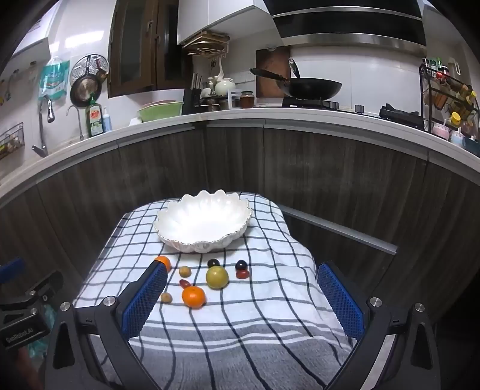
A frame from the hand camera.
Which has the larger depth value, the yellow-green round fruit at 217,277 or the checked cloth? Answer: yellow-green round fruit
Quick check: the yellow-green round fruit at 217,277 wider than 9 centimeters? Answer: No
